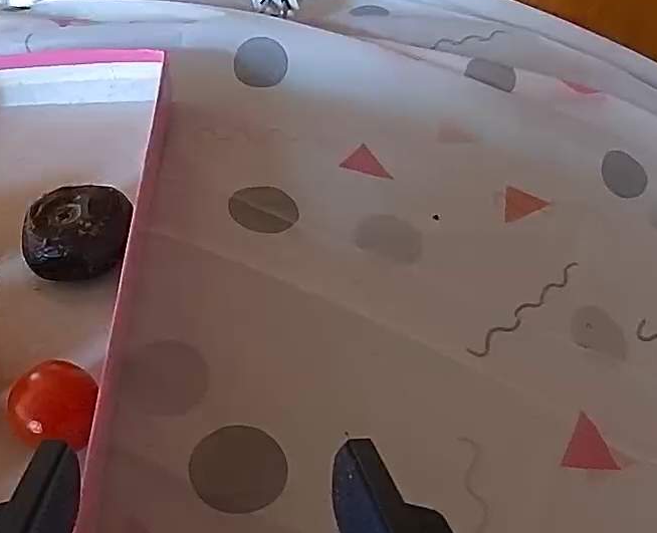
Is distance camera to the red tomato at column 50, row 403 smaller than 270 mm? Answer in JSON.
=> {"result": true}
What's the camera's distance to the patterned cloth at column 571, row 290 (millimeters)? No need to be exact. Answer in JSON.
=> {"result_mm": 270}
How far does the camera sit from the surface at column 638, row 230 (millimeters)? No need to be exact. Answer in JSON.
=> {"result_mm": 311}
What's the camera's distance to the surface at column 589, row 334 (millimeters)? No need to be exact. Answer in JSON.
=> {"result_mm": 253}
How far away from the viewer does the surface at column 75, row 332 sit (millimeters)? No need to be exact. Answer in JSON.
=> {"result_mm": 205}
